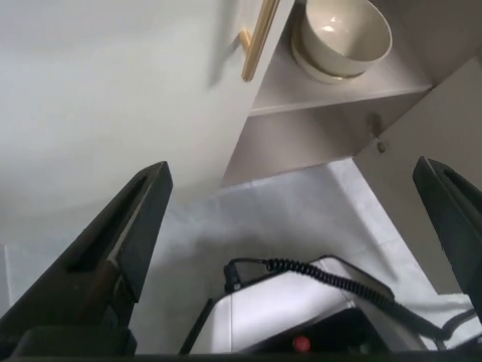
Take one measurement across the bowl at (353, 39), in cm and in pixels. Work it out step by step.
Physical size ≈ 15.5 cm
Opposite edges: (297, 39), (392, 39)
Size in pixels = 392 - 297 = 95 px
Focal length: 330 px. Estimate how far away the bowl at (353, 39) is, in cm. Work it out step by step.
Depth = focal length * physical size / size in pixels = 330 * 15.5 / 95 = 53.8 cm
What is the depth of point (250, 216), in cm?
86.0
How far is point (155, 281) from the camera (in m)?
0.734
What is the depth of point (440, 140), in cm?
66.3
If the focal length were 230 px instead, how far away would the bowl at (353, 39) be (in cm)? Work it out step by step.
Depth = focal length * physical size / size in pixels = 230 * 15.5 / 95 = 37.5 cm
